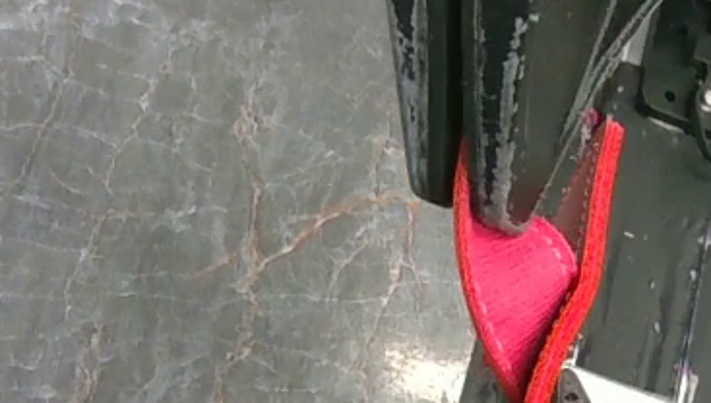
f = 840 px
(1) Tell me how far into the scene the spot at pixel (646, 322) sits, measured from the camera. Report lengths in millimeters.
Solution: about 364 mm
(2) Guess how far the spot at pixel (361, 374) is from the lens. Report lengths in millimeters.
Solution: about 347 mm
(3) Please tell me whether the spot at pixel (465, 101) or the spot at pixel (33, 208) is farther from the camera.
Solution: the spot at pixel (33, 208)
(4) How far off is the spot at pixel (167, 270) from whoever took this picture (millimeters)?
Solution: about 356 mm
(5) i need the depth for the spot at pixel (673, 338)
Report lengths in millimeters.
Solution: about 362 mm
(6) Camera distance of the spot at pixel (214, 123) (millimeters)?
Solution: about 381 mm
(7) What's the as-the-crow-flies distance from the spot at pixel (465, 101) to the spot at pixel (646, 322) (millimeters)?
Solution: about 289 mm
